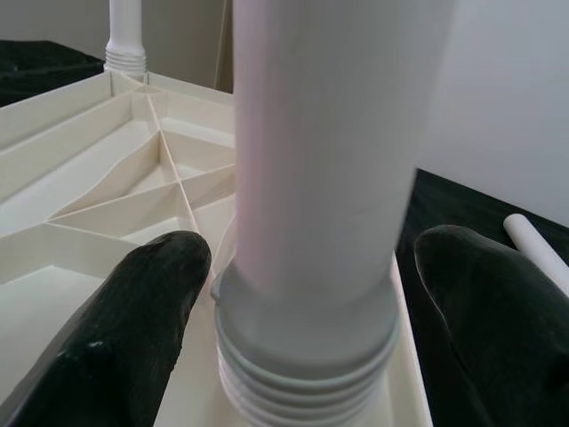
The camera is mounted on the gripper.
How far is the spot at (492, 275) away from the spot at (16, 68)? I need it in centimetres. 53.9cm
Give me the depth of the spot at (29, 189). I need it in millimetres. 228mm
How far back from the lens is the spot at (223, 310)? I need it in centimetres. 8.3cm
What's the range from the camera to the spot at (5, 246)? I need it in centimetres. 17.2cm
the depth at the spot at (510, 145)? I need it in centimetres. 37.2cm
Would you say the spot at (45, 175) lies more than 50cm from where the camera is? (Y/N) N
